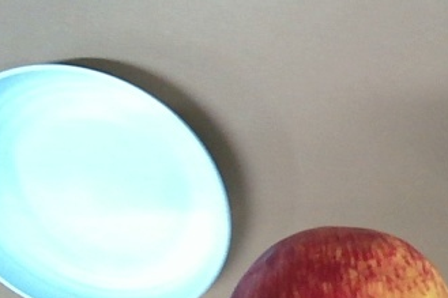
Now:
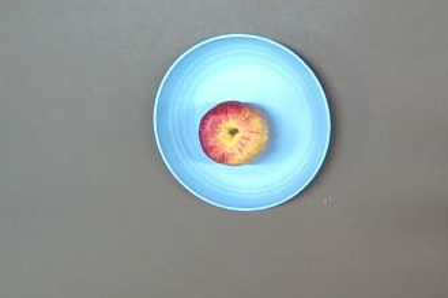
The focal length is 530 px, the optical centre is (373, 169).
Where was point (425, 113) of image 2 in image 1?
[387, 162]
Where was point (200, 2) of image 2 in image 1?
out of view
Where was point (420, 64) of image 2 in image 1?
[371, 84]
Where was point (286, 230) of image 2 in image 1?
out of view
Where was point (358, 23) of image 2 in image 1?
[255, 20]
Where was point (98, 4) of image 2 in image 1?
out of view
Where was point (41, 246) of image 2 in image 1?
out of view
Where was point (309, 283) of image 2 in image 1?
out of view
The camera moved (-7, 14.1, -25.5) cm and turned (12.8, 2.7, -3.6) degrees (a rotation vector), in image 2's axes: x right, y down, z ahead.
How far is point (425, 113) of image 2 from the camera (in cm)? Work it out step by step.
Same point in image 1: (387, 162)
Lens distortion: small
Without the rotation = (387, 162) rotated by (-12.8, -2.7, 3.6) degrees = (359, 282)
Disparity in y = 282 - 113 = 169 px
Pixels from centre = 282 - 169 = 113 px
Depth = (focal length * move down - pixels from centre * move ahead) / disparity = (530 * 14.1 - 113 * (-25.5)) / 169 = (7473 - (-2881.5)) / 169 = 10354.5 / 169 = 61.3 cm
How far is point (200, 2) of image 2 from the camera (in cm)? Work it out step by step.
Same point in image 1: out of view, so can't triangulate
Depth: about 59.0 cm
